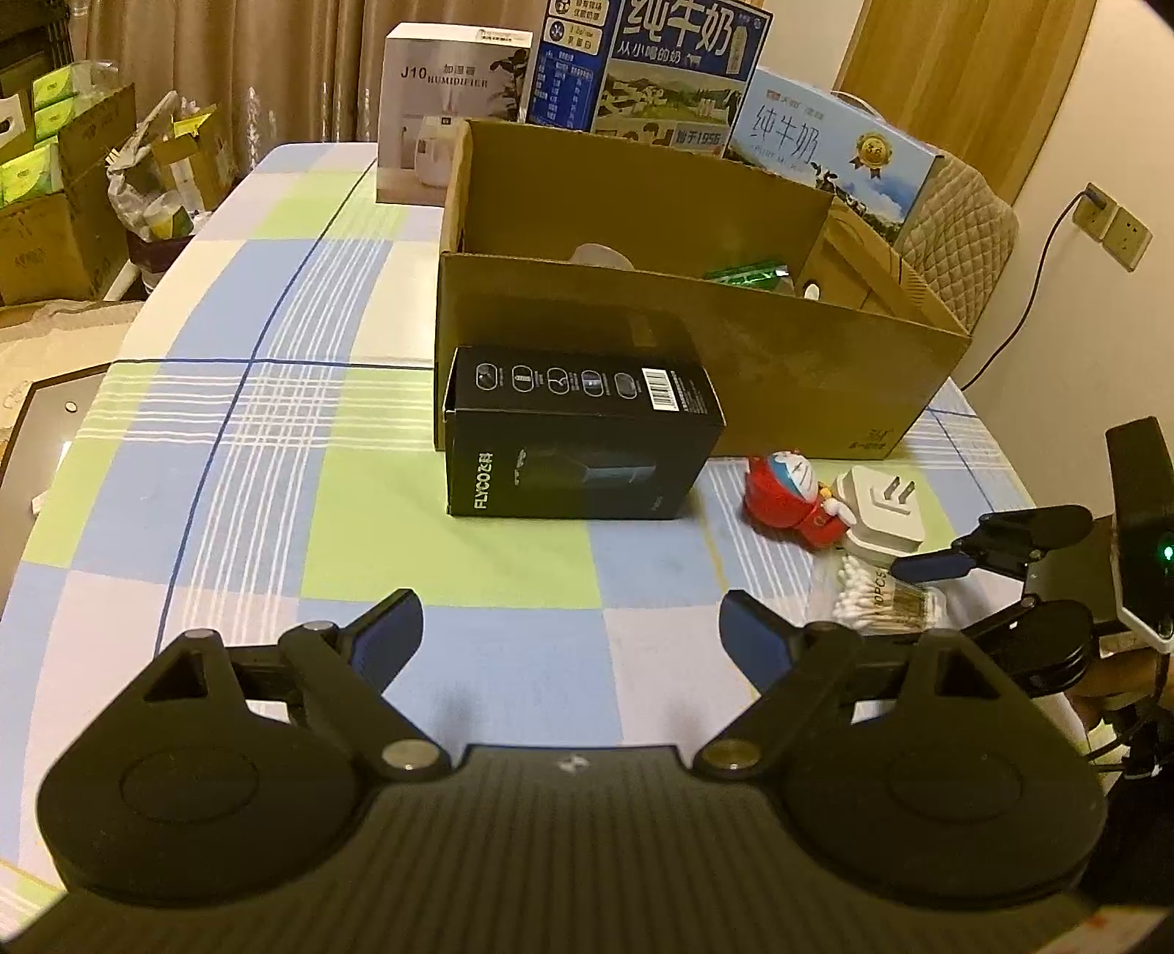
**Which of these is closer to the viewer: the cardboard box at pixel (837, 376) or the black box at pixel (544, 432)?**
It's the black box.

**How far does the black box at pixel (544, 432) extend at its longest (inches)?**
5.0 inches or so.

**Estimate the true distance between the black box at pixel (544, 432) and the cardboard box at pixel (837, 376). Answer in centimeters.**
It comes to 18.3 centimeters.

